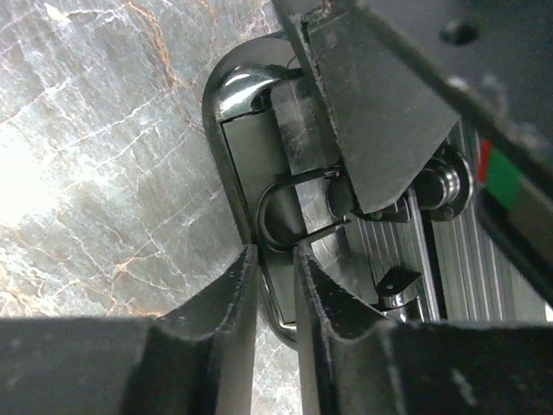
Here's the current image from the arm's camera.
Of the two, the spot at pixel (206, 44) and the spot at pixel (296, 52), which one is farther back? spot at pixel (206, 44)
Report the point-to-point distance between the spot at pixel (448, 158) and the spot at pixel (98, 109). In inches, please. 4.9
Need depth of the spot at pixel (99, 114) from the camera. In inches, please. 4.9
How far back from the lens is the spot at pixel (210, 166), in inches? 6.0
